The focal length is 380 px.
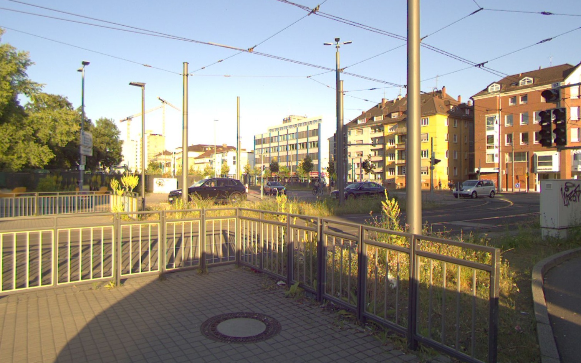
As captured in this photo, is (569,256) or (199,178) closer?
(569,256)

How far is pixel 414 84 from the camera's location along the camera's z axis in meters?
7.09

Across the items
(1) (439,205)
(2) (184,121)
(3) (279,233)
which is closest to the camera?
(3) (279,233)

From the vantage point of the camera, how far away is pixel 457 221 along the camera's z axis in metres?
12.8

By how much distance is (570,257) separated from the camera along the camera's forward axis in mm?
7574

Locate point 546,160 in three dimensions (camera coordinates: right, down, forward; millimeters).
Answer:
(41442, -3418, 64236)

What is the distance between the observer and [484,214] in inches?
609

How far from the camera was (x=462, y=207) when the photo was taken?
62.8ft

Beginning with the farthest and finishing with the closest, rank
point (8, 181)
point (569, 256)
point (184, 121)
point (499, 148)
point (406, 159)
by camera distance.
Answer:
1. point (499, 148)
2. point (8, 181)
3. point (184, 121)
4. point (569, 256)
5. point (406, 159)

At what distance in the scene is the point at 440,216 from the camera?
559 inches

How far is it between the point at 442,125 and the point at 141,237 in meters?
80.1

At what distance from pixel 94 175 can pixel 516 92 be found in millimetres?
68264

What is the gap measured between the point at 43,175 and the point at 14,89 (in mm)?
22880

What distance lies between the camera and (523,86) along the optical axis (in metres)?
66.4

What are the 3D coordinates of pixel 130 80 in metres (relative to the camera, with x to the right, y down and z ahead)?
(-5.58, -3.39, 12.77)

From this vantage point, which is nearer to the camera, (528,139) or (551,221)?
(551,221)

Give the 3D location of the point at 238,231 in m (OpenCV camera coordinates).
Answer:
(-0.85, 0.77, 6.03)

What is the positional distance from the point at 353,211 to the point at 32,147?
2023 inches

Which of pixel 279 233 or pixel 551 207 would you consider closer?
pixel 279 233

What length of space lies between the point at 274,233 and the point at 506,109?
75.1 meters

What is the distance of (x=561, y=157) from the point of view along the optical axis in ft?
205

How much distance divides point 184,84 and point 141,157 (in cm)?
493

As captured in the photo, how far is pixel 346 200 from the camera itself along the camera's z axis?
19666 millimetres
